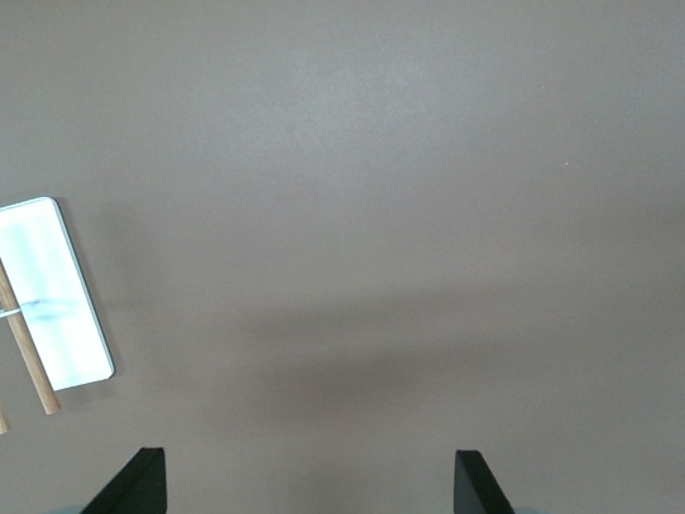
<question>The spot at pixel (530, 455) vs the rack at (12, 306), which is nearer the lens?</question>
<answer>the rack at (12, 306)</answer>
<question>Let me know the depth of the spot at pixel (683, 200). (in centimetres)</question>
<answer>56.9 cm</answer>
<question>Does the spot at pixel (89, 436) fall at a range of less than 40 cm from the camera?</question>
<answer>no</answer>
<question>I want to know how far the spot at pixel (33, 406) is from the camera. (in centimetres)</question>
<answer>64.3 cm</answer>
<question>Estimate the camera's range to the spot at pixel (454, 330). (in centimetres)</question>
<answer>60.6 cm</answer>
